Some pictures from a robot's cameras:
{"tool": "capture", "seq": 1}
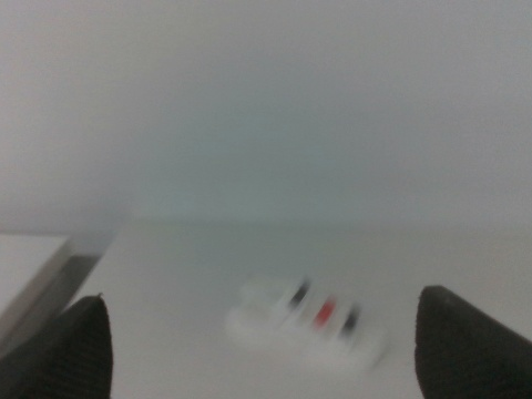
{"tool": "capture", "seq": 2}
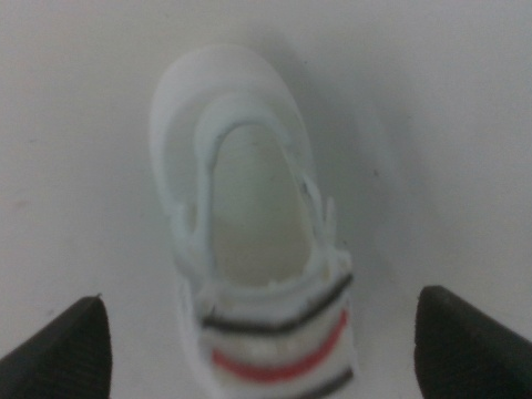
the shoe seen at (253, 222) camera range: 6 inches.
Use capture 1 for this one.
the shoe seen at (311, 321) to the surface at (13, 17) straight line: 19 inches.
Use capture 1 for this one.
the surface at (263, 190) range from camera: 26 inches.
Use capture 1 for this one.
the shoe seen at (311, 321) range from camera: 17 inches.
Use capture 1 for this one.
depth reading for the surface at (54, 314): 22 inches.
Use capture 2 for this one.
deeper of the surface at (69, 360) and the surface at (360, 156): The surface at (360, 156).
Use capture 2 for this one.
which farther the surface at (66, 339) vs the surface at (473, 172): The surface at (473, 172).
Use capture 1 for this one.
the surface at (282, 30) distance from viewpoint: 22 inches.
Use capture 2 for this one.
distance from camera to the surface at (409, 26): 6 inches.
